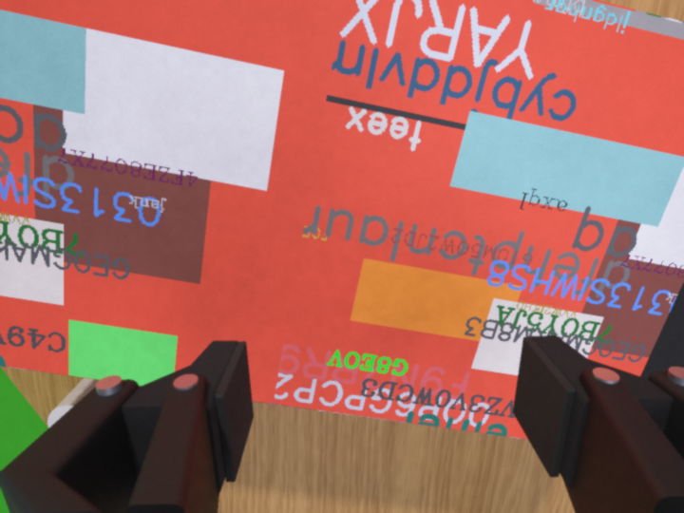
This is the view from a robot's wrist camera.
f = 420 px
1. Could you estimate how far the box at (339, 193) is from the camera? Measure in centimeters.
14.1
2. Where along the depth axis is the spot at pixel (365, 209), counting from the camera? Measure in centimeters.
14.3
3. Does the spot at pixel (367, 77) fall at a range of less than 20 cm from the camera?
yes
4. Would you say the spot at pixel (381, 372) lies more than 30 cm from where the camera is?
no
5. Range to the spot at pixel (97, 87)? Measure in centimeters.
12.9
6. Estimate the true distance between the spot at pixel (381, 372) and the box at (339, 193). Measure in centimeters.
7.1
